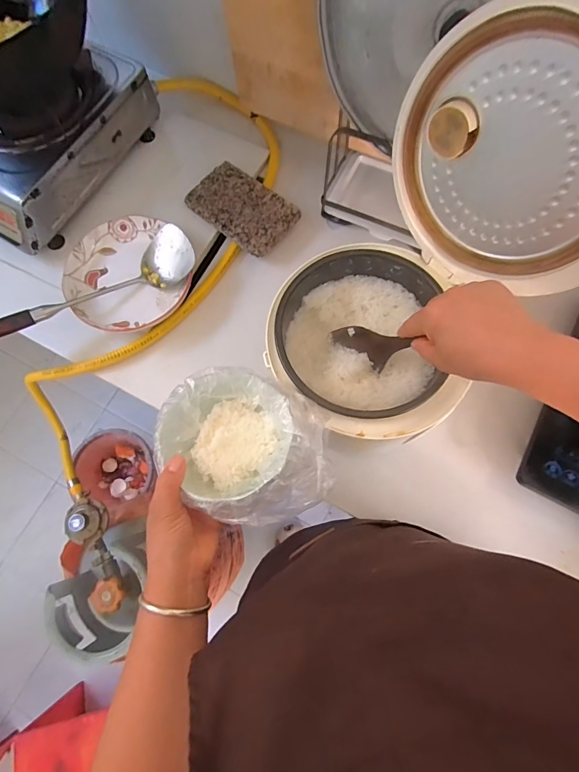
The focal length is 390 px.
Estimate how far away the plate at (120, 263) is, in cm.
64.9
